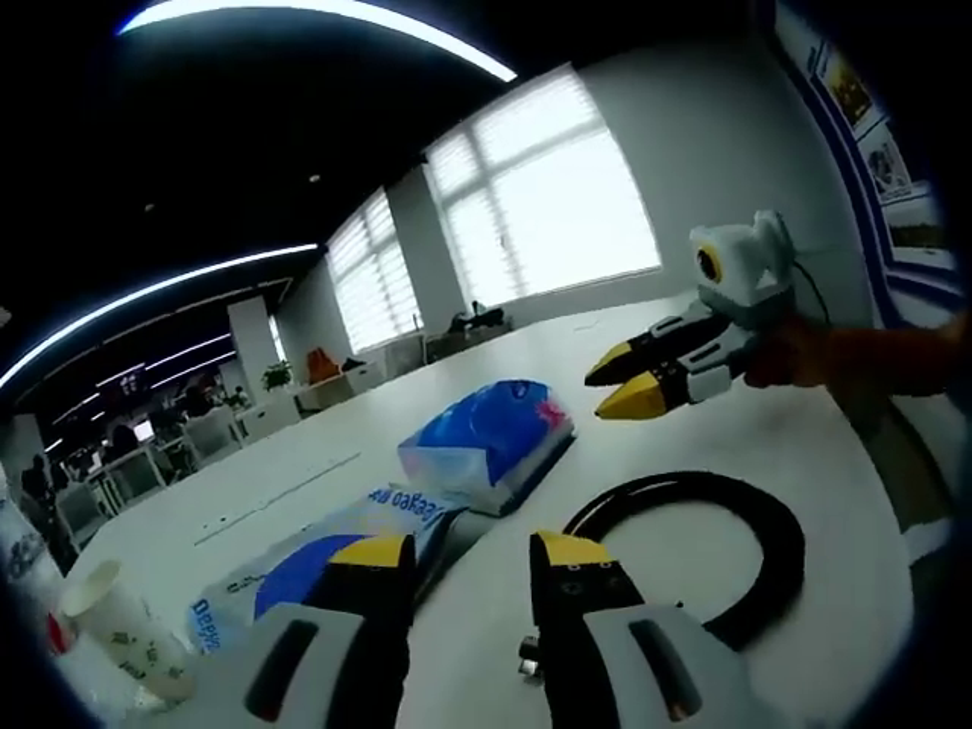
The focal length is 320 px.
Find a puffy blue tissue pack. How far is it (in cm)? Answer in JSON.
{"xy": [486, 433], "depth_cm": 23.7}
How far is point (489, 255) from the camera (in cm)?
267.6
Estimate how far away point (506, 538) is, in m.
0.194
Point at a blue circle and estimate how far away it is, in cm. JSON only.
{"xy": [304, 577], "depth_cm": 16.1}
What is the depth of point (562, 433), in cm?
28.8
